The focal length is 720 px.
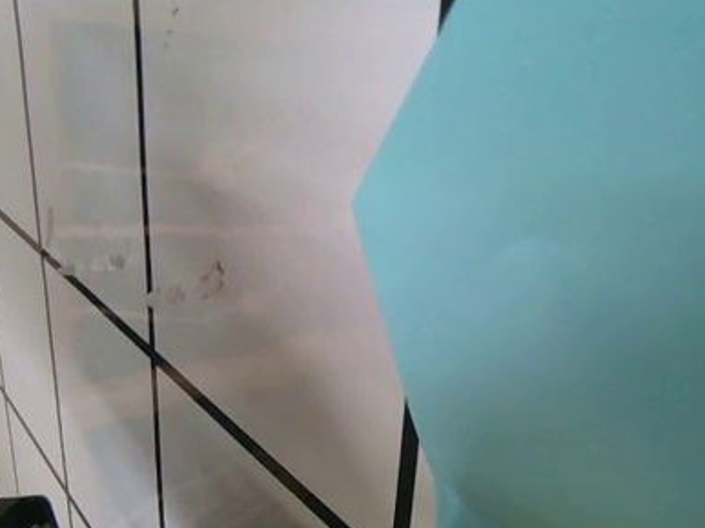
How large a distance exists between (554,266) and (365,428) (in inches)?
2.01

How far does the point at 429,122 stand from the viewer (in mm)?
86

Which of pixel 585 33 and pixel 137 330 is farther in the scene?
pixel 137 330

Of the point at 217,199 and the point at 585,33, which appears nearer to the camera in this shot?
the point at 585,33

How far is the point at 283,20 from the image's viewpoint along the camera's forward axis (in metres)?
0.117

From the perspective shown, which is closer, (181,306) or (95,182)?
(181,306)

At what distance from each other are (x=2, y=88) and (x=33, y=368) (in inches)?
4.35

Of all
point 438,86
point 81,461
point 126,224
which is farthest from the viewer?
point 81,461

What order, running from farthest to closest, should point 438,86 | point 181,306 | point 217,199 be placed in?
point 181,306 → point 217,199 → point 438,86

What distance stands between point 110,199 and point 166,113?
47mm

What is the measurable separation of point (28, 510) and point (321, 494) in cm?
6.9

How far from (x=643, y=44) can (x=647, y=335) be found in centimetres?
2.6

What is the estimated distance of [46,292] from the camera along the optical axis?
10.64 inches

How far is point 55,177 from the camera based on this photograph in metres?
0.237

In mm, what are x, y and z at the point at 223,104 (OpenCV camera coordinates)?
(-23, -29, 137)

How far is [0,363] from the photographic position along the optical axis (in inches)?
14.53

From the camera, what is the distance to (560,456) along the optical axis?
76 millimetres

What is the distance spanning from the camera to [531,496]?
8.0 cm

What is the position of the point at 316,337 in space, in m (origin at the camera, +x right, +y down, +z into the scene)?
(-0.006, 0.012, 0.121)

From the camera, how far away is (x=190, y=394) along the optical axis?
0.562 feet

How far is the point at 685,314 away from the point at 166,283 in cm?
13.3

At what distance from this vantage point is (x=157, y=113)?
16.4 centimetres

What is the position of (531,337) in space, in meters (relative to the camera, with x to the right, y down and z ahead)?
(0.020, 0.008, 0.077)
